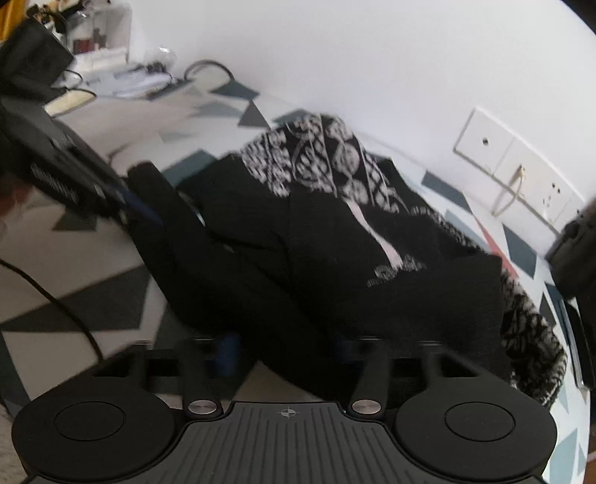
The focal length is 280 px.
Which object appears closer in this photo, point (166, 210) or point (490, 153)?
point (166, 210)

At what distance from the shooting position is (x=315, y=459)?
0.139 ft

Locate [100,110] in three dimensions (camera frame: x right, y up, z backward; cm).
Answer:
(-30.2, 24.4, -32.7)

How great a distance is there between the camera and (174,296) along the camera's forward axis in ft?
0.507

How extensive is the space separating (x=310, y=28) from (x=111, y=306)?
0.526 m

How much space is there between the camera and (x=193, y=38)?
0.475m

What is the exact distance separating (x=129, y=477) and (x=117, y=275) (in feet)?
0.547

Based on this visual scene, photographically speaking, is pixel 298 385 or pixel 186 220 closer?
pixel 298 385

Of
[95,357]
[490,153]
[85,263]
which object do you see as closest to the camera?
[95,357]

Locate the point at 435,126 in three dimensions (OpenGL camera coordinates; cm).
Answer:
(25.2, 23.1, -38.9)

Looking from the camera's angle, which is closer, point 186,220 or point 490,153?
point 186,220

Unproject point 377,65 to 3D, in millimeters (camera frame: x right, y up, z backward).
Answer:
(152, 333, -373)

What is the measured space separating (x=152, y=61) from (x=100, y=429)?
0.806 meters

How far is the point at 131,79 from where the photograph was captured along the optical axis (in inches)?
18.39

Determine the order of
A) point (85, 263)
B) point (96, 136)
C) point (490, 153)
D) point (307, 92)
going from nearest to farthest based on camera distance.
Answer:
point (85, 263), point (96, 136), point (490, 153), point (307, 92)

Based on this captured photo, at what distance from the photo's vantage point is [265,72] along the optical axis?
472mm

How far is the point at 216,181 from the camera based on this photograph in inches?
8.01

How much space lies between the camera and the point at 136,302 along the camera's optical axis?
0.534 ft

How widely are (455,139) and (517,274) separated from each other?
0.803 feet

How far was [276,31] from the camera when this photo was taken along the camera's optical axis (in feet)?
1.323

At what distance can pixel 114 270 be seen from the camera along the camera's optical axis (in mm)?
172

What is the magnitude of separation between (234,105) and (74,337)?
0.443 meters

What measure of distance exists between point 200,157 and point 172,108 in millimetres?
176
